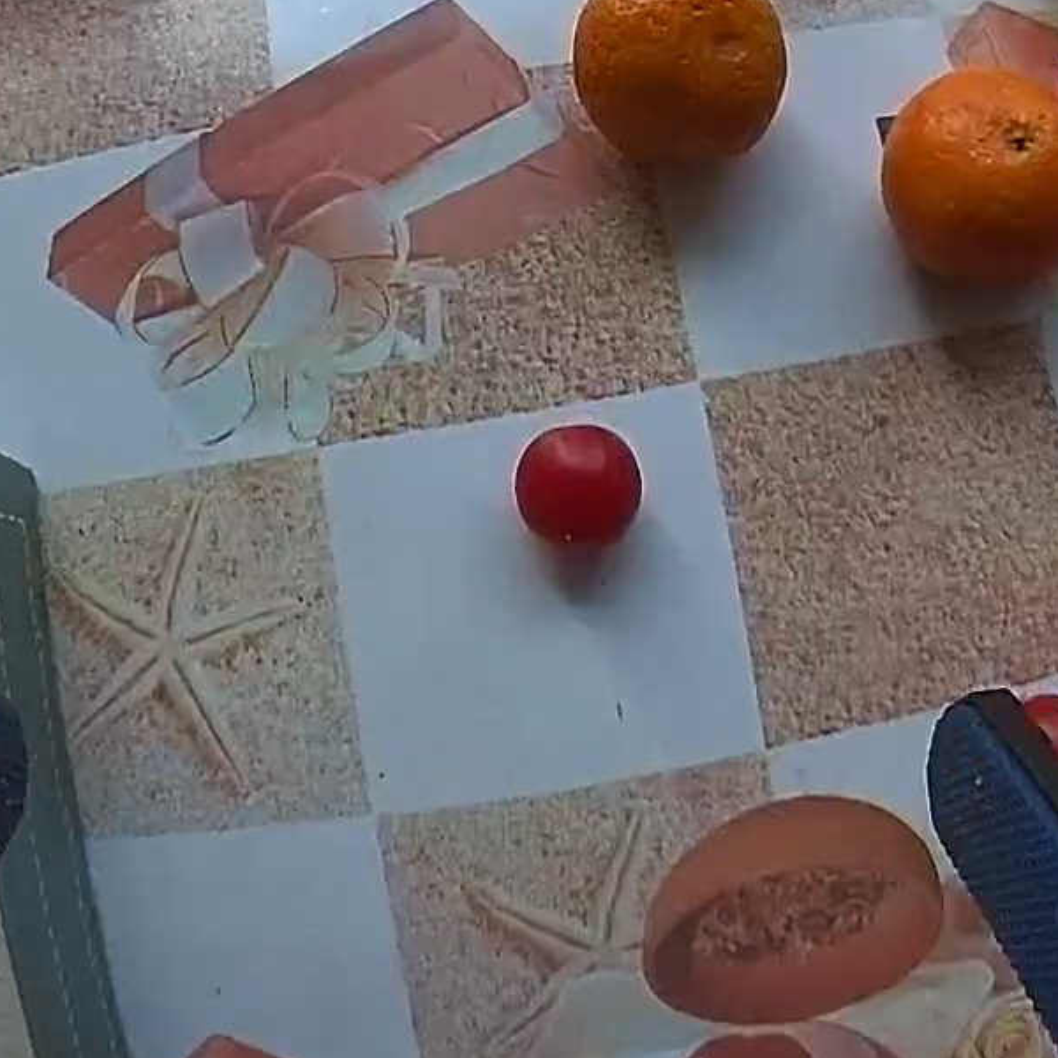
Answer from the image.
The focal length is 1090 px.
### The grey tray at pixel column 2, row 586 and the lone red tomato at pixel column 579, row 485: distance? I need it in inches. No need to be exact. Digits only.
4

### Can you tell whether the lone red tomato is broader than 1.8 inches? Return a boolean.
False

